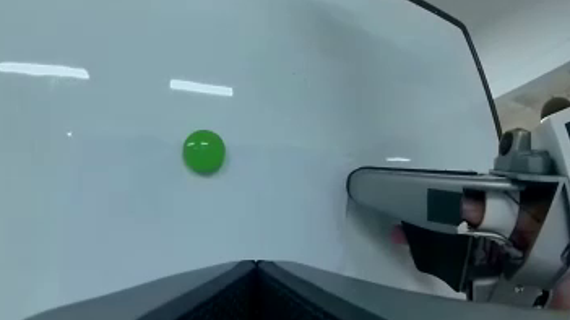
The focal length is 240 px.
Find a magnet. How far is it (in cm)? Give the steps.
Pixel: (203, 155)
Endpoints: (203, 130), (203, 176)
Span in the image = 176 - 130 = 46 px
Actual span ≈ 3.2 cm
Distance from the camera = focal length * actual span / span in the image = 240 * 3.2 / 46 = 16.7 cm
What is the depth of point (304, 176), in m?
0.19
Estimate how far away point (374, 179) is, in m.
0.16
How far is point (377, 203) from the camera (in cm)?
15.5
